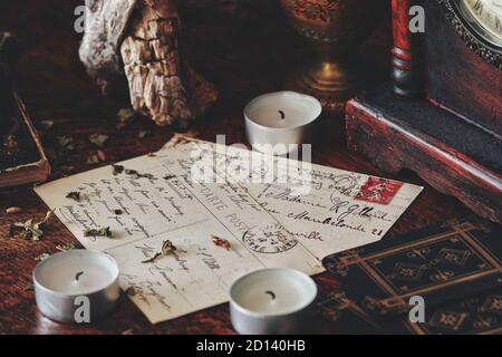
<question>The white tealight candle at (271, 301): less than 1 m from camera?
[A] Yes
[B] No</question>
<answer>[A]</answer>
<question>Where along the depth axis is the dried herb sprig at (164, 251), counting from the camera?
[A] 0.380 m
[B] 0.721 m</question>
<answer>[B]</answer>
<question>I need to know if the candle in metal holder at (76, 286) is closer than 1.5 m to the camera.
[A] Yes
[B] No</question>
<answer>[A]</answer>
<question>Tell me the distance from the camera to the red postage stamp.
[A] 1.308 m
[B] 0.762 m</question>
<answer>[B]</answer>
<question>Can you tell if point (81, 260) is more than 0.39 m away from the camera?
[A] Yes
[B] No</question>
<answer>[A]</answer>
